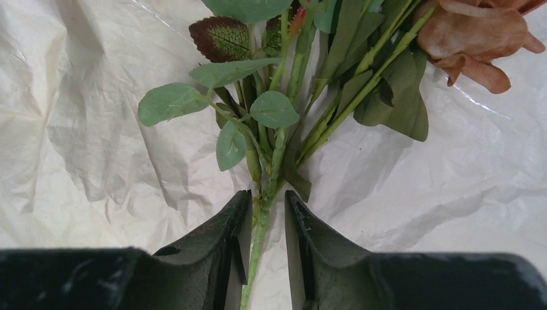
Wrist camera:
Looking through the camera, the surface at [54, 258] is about 3.3 centimetres away.
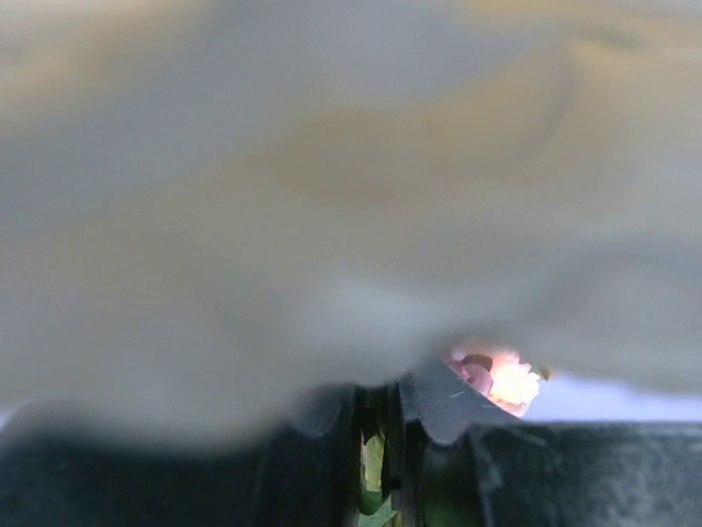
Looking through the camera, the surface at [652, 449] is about 3.1 centimetres away.
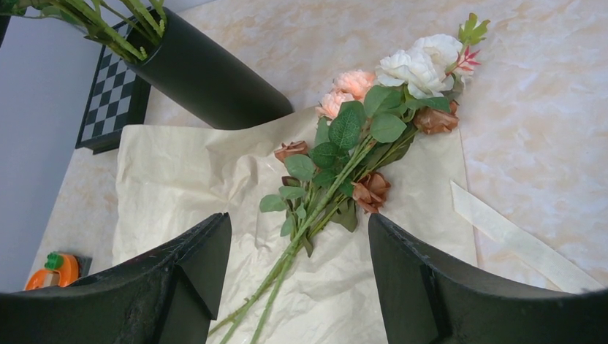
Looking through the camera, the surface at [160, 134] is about 46.3 centimetres away.
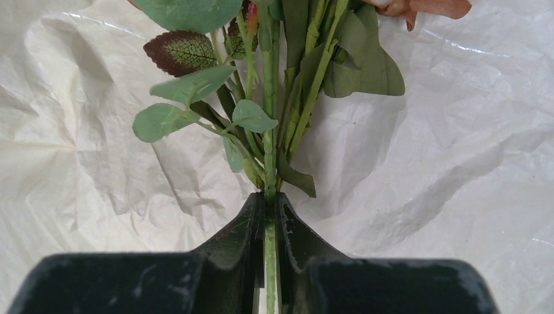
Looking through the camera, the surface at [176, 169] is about 17.3 centimetres away.
